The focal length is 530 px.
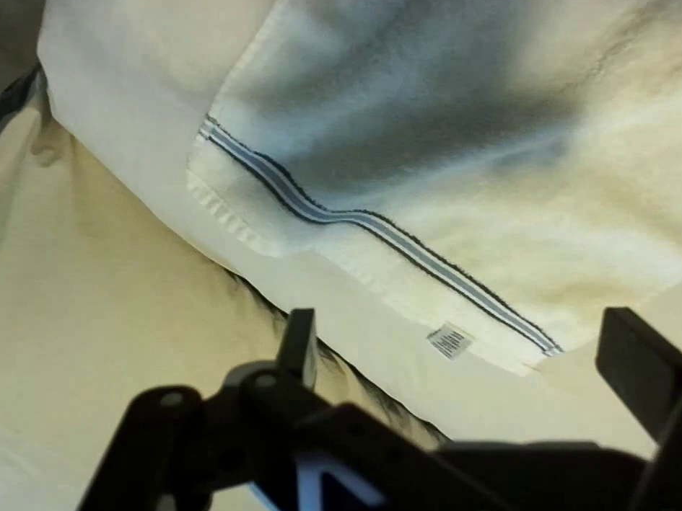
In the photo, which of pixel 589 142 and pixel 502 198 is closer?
pixel 589 142

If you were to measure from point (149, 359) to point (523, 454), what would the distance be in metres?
0.40

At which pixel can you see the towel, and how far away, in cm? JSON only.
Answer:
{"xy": [510, 197], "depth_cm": 32.3}

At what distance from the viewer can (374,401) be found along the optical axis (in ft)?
1.66

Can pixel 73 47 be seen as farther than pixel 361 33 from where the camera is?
Yes

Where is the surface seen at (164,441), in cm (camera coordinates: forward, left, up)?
(9.6, 3.2, -3.3)

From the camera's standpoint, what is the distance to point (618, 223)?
31.4 cm

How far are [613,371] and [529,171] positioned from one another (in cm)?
18.4

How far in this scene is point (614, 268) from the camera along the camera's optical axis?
332 mm

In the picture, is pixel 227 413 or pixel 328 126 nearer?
pixel 227 413

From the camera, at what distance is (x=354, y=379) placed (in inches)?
19.23

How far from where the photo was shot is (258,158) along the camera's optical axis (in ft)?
1.12

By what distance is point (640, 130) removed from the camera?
0.924 feet

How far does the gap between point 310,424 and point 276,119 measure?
0.26 meters

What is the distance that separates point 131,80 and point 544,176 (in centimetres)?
25.8

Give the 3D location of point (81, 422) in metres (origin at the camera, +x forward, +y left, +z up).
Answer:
(0.453, 0.218, -0.141)

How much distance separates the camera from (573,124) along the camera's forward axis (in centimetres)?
28.7

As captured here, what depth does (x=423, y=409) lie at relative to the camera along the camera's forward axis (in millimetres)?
483
